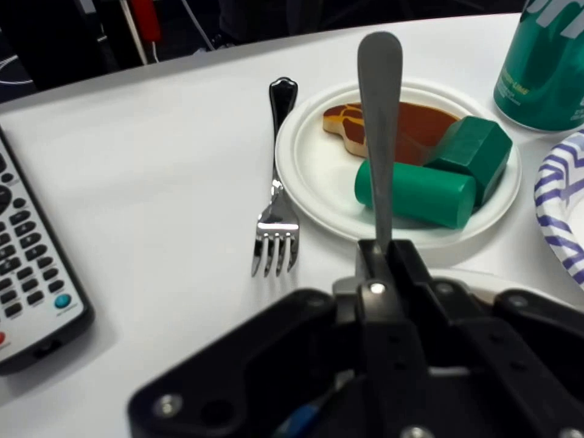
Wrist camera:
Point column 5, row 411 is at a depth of 21cm.
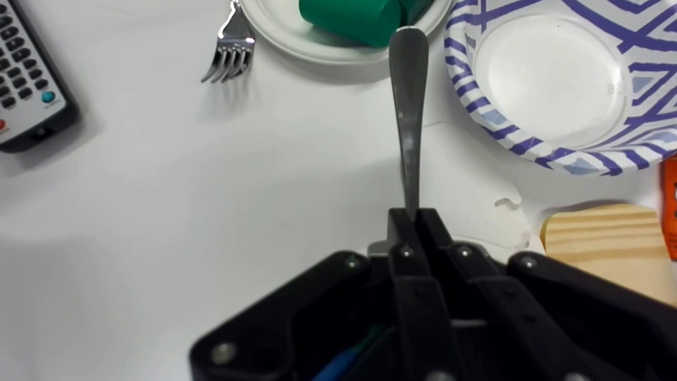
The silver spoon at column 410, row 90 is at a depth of 17cm.
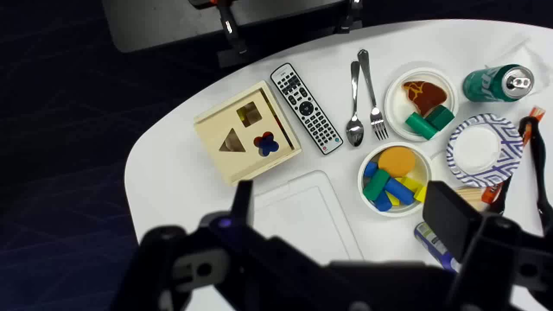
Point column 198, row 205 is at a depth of 73cm.
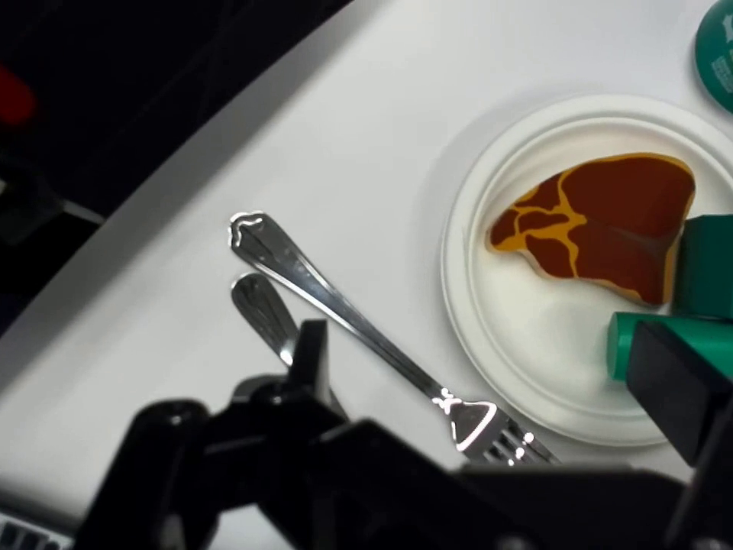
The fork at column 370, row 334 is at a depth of 25cm.
